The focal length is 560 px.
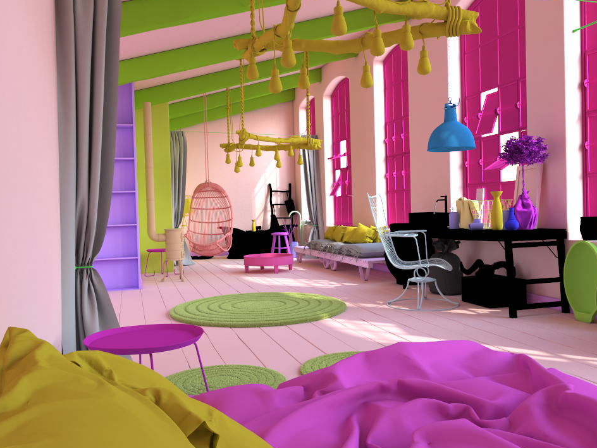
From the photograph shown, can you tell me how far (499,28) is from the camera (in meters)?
6.72

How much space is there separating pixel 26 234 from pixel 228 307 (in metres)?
3.82

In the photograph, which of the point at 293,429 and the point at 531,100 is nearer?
the point at 293,429

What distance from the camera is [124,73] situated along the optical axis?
7097 millimetres

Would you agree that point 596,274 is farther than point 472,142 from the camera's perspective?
No

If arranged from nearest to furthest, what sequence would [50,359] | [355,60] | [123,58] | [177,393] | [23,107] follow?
[50,359], [177,393], [23,107], [123,58], [355,60]

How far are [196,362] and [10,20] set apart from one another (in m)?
2.64

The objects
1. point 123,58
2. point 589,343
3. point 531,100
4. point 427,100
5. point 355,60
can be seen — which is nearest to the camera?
point 589,343

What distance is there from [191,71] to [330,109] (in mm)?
4047

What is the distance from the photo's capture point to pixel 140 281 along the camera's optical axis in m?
7.97

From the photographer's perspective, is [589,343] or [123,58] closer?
[589,343]

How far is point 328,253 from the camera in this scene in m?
9.65

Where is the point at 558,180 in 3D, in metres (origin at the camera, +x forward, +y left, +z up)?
(5.58, -2.57, 0.43)

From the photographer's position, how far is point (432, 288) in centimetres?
683

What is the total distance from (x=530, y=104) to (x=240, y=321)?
3.74m

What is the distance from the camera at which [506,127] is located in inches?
262

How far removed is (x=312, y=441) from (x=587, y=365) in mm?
2769

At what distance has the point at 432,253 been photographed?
7626 millimetres

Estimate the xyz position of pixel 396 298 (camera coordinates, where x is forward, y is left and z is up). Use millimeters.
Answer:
(6196, -1083, -826)

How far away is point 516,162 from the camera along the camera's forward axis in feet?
18.2

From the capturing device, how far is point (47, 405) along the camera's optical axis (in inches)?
34.6

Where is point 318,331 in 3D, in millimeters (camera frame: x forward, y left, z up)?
(4903, -174, -942)

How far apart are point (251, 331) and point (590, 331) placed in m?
2.86
